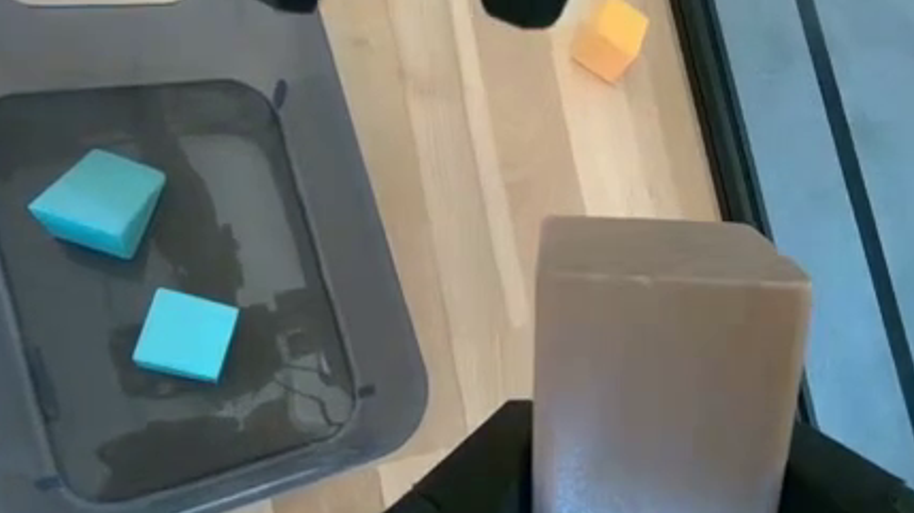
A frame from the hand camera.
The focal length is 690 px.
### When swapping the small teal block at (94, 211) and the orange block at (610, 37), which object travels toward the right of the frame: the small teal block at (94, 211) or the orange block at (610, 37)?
the small teal block

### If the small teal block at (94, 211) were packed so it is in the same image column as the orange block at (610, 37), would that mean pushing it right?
yes

